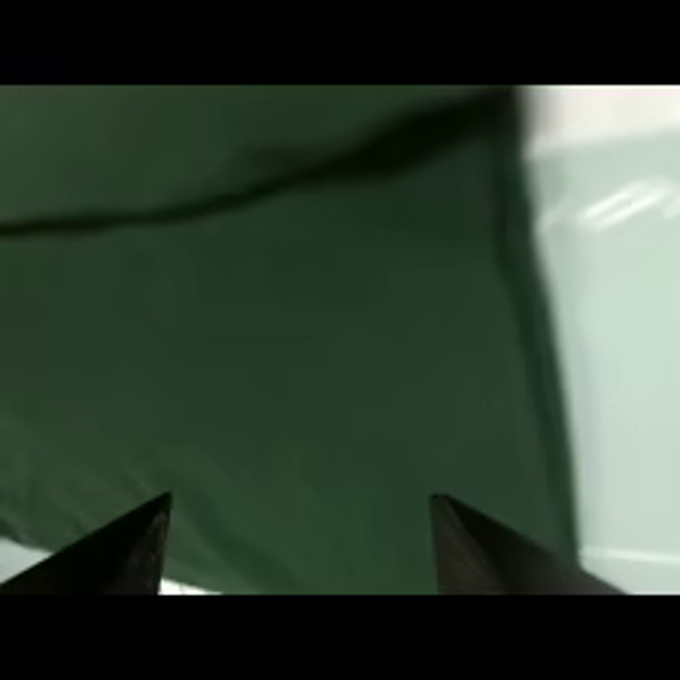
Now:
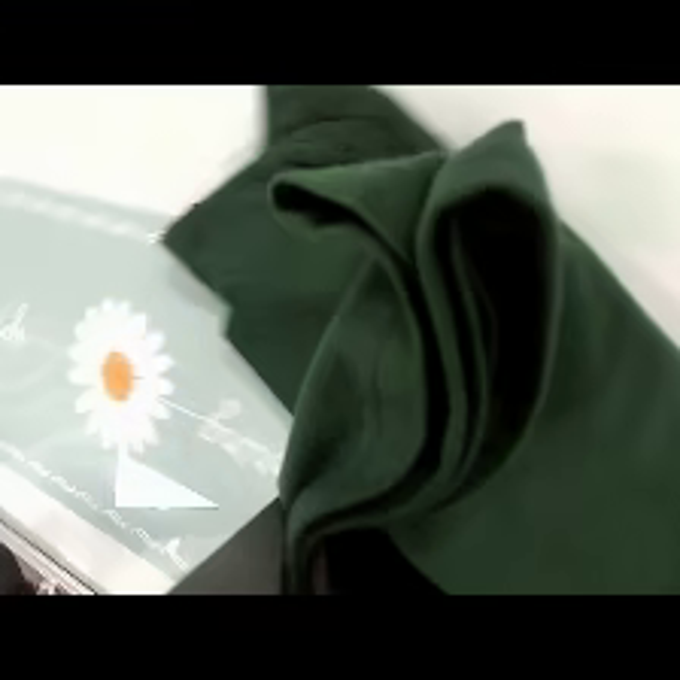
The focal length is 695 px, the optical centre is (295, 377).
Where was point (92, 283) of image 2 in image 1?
out of view
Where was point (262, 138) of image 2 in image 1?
out of view
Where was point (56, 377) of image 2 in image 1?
out of view
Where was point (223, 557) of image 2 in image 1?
on the gripper
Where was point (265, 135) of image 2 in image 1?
out of view
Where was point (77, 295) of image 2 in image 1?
out of view
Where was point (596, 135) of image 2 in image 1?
out of view
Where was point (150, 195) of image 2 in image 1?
out of view
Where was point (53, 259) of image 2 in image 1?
out of view
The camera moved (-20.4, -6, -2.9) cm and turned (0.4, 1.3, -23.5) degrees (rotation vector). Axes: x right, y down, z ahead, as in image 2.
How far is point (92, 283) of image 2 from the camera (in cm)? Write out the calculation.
Match in image 1: out of view, so can't triangulate
Depth by eye: about 56.8 cm
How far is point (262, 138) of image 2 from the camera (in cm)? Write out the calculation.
Match in image 1: out of view, so can't triangulate
Depth by eye: about 43.1 cm
